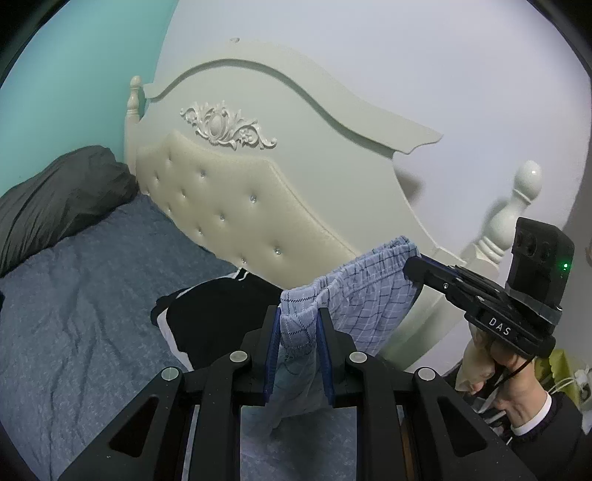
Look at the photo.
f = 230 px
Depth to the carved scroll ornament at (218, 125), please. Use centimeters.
50.2 cm
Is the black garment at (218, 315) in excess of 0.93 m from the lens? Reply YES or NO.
NO
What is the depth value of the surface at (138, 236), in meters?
0.659 m
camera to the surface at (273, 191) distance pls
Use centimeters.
49.6 cm
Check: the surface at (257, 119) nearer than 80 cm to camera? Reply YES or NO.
YES
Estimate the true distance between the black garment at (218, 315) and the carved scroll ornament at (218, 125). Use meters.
0.460 m
